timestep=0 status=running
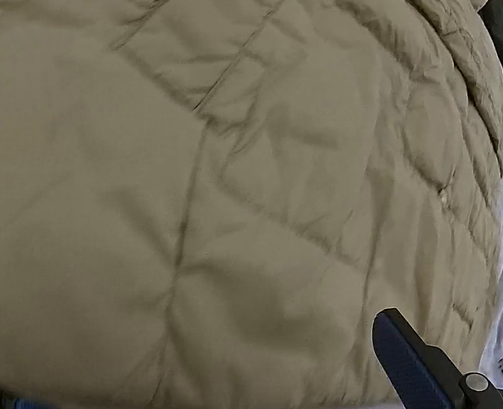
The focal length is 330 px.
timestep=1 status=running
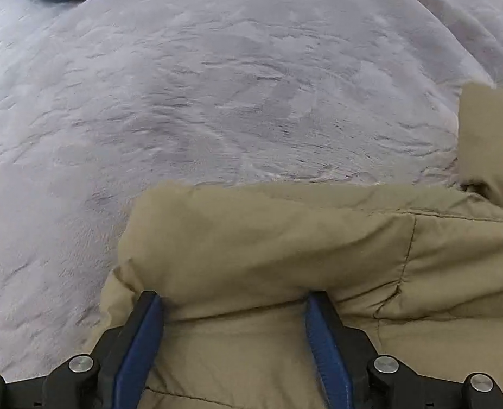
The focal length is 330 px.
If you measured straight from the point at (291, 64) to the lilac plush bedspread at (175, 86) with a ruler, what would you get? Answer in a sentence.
A string stretched from the point at (291, 64) to the lilac plush bedspread at (175, 86) would measure 8.0 centimetres.
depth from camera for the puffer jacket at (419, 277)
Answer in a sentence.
The camera depth at the puffer jacket at (419, 277) is 11.4 centimetres.
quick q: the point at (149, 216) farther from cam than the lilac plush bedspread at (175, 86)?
No.
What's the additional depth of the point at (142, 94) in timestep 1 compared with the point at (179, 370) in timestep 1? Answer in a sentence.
Seen from the camera, the point at (142, 94) in timestep 1 lies further off than the point at (179, 370) in timestep 1 by about 8.5 centimetres.
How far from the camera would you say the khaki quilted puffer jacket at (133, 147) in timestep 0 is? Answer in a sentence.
Measured from the camera, the khaki quilted puffer jacket at (133, 147) in timestep 0 is 9.5 centimetres away.
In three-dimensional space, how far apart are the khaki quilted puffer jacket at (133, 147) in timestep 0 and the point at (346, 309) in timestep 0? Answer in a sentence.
Measured point to point, the khaki quilted puffer jacket at (133, 147) in timestep 0 and the point at (346, 309) in timestep 0 are 11.3 centimetres apart.
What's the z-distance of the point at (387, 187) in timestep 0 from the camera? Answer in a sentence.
The camera's distance to the point at (387, 187) in timestep 0 comes out to 16.7 centimetres.
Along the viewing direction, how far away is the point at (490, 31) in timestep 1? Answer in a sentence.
The camera sees the point at (490, 31) in timestep 1 at a depth of 26.3 centimetres.
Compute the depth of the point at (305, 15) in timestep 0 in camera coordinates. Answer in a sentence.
From where the picture was taken, the point at (305, 15) in timestep 0 is about 14.2 centimetres away.
